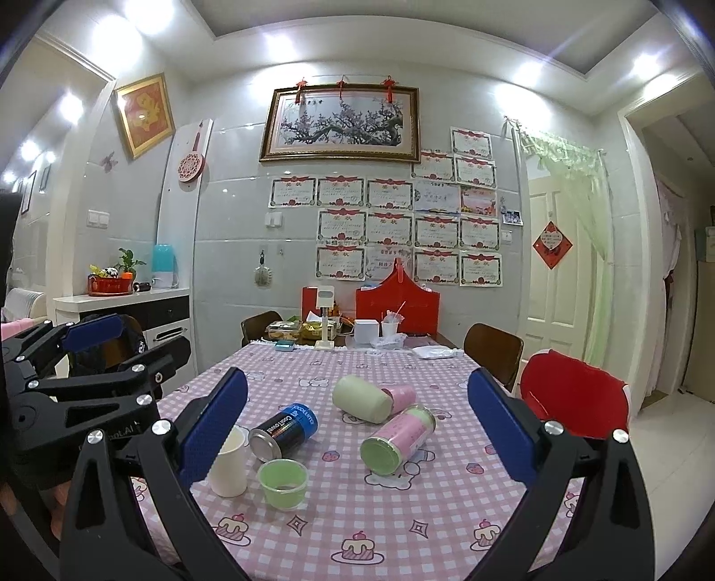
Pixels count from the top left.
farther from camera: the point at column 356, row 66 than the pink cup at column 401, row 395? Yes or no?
yes
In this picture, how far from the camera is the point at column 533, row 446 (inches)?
approximately 2.4 inches
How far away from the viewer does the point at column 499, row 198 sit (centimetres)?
approximately 147.2 centimetres
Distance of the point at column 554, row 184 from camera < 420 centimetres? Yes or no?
yes
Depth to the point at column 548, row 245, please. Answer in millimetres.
approximately 1993 millimetres
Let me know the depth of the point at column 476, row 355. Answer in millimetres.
approximately 1087 millimetres
